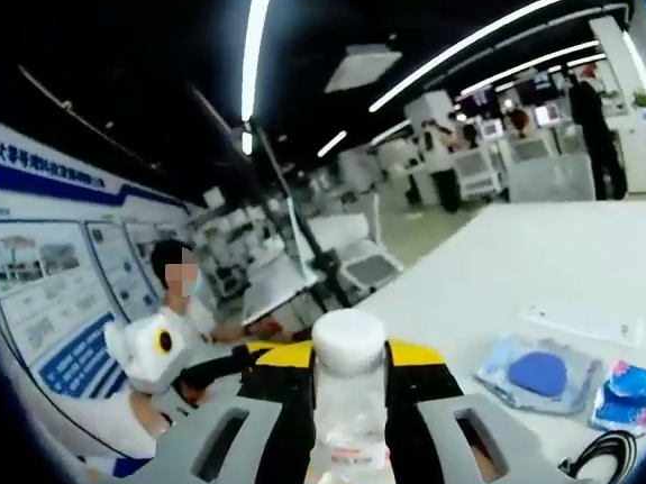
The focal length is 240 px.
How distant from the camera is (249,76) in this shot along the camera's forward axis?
193.3 cm

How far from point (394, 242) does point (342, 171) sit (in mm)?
1899

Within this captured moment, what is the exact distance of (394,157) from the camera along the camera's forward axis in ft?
13.309

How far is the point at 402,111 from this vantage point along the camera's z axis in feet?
12.580

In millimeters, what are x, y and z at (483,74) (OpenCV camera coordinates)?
(2880, -3097, 2805)

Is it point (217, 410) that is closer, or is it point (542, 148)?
point (217, 410)

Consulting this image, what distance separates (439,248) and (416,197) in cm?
371.3

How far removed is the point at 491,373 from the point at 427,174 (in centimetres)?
385.7

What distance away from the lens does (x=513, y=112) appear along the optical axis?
58.91 inches

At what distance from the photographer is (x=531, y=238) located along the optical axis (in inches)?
20.21

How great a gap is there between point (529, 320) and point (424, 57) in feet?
13.783

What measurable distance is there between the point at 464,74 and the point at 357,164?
2.842 m

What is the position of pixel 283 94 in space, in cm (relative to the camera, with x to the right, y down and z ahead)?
(-63.5, -218.2, 304.2)

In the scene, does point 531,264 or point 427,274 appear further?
point 427,274

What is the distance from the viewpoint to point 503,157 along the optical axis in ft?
8.423

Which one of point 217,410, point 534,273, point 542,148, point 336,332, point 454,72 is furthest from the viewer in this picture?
point 454,72

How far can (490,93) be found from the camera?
6.961ft

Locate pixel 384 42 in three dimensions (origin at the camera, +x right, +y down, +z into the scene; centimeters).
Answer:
(77.8, -276.4, 234.2)

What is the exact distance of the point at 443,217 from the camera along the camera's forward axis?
10.729 ft

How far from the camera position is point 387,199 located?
4.423 meters

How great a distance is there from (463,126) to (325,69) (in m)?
2.058

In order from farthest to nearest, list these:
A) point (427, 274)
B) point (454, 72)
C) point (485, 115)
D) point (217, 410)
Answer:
point (454, 72)
point (485, 115)
point (427, 274)
point (217, 410)

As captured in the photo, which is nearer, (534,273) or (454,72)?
(534,273)
